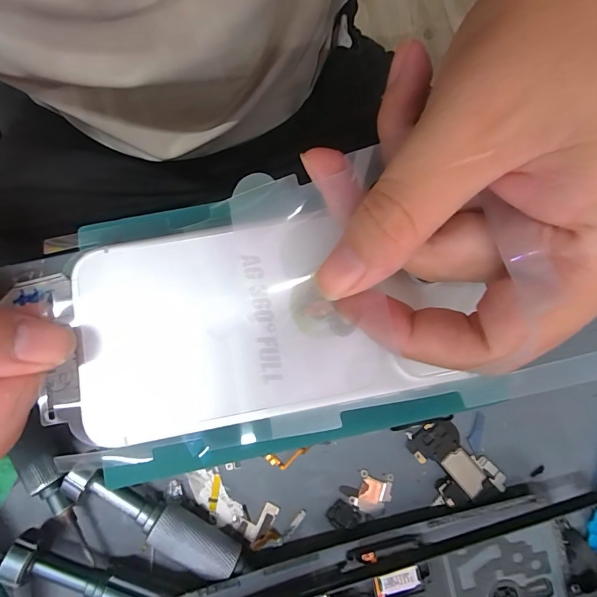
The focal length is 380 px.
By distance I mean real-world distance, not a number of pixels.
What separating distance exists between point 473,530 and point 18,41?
1.176 feet

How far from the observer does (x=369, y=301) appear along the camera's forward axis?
13.0cm

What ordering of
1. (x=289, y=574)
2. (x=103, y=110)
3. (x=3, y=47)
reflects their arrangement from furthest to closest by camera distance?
(x=103, y=110)
(x=3, y=47)
(x=289, y=574)

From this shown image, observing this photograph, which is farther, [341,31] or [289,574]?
[341,31]

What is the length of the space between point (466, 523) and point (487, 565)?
0.019 metres

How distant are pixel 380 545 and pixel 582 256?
0.410 feet

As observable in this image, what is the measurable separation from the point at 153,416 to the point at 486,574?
5.68 inches

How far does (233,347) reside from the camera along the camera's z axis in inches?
5.67

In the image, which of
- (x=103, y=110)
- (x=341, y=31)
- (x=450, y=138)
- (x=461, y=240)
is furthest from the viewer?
(x=341, y=31)

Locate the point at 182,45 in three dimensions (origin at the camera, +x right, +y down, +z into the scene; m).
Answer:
(-0.077, -0.167, 0.244)

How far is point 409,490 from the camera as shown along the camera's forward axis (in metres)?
0.166

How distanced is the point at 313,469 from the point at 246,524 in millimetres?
36

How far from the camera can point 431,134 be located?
10.1 centimetres

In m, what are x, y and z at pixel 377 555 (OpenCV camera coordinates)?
(0.030, 0.098, 0.148)

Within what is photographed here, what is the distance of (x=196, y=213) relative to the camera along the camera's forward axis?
0.497 ft

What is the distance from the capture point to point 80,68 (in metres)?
0.251

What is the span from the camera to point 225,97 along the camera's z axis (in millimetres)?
315

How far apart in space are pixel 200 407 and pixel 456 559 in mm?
117

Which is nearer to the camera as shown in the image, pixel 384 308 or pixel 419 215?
pixel 419 215

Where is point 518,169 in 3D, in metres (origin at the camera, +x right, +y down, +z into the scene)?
(0.059, -0.034, 0.101)

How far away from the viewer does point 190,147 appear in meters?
0.359

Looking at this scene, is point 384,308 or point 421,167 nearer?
point 421,167

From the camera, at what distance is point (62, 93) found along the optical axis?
299mm
